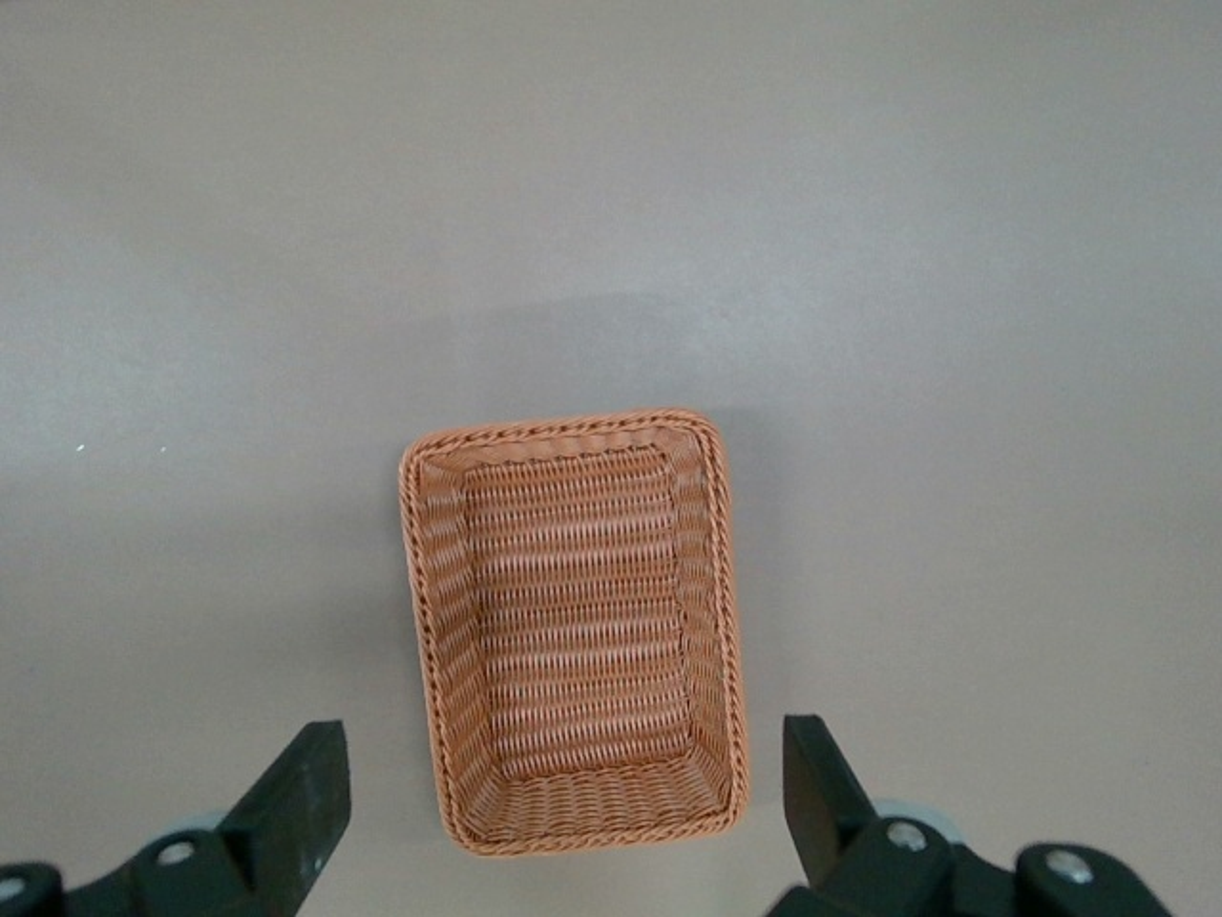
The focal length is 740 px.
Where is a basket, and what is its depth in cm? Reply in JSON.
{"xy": [566, 543], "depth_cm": 61.5}
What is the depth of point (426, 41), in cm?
57.6
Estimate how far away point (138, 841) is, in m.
0.642
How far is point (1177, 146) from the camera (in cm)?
58.3
